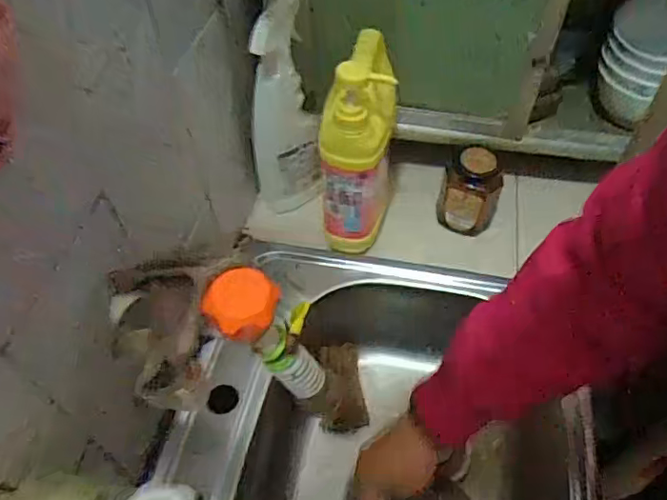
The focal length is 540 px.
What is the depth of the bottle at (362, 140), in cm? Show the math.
Opposite edges: (369, 27), (348, 254)
Actual size ≈ 24.1 cm
Size in the image = √((369 − 348)² + (254 − 27)²) = 228 px
Depth = focal length × actual size / size in the image = 540 × 24.1 / 228 = 57.1 cm
